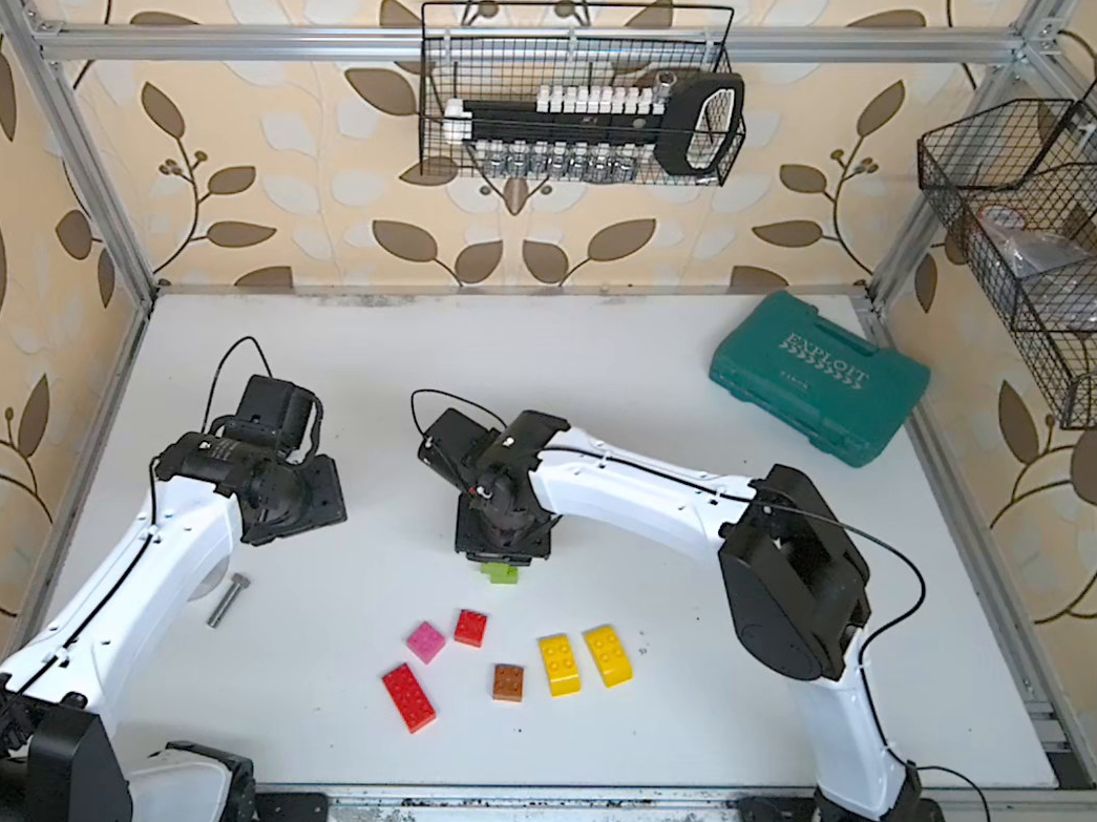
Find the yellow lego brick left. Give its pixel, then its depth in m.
(565, 679), 0.846 m
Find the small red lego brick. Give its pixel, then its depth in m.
(469, 627), 0.871 m
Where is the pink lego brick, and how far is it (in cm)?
(426, 643), 86.5 cm
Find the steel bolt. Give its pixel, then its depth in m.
(236, 582), 0.915 m
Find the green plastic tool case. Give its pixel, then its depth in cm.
(826, 383), 105.1 cm
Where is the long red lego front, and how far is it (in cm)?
(406, 694), 82.9 cm
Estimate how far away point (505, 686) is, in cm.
83.4
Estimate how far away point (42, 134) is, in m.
1.007
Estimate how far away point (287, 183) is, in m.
1.105
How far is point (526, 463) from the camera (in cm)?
64.5
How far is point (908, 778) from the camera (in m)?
0.648
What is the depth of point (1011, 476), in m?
0.976
